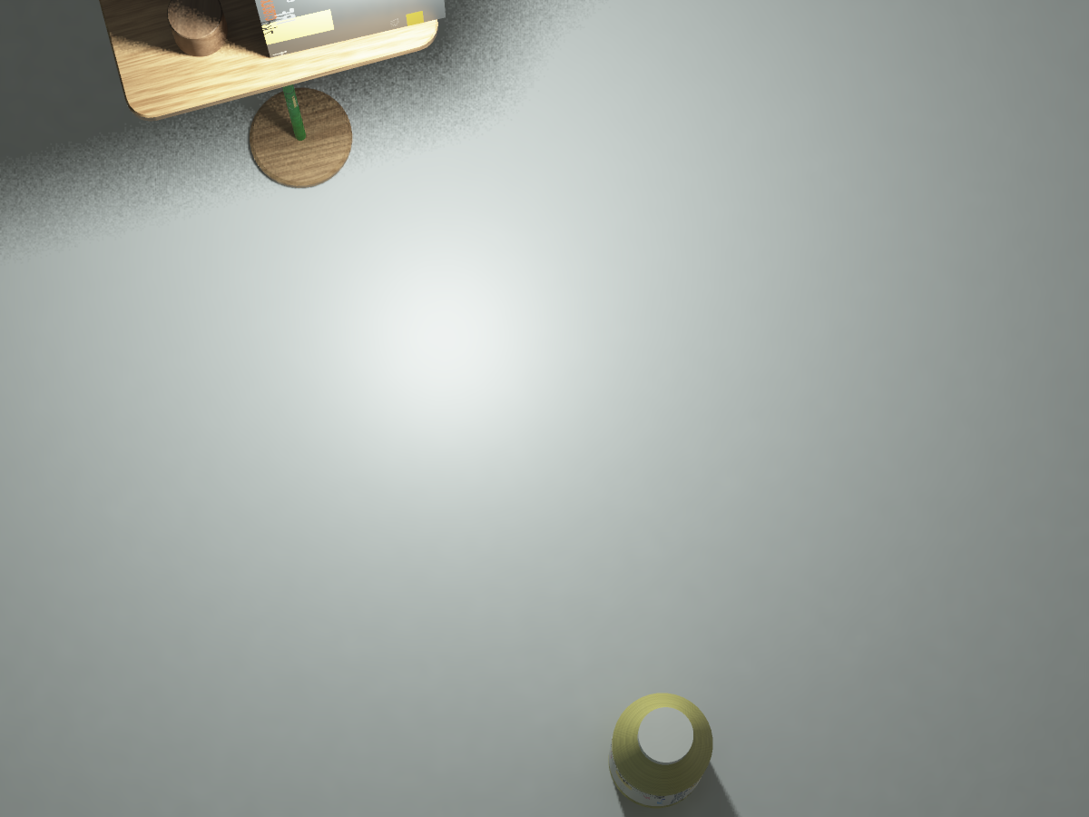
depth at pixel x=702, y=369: 1.8 meters
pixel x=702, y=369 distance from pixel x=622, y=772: 0.3 meters
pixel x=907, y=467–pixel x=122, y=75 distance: 0.5 meters
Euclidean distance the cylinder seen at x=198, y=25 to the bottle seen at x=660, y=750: 0.5 meters
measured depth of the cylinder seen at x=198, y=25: 1.6 meters
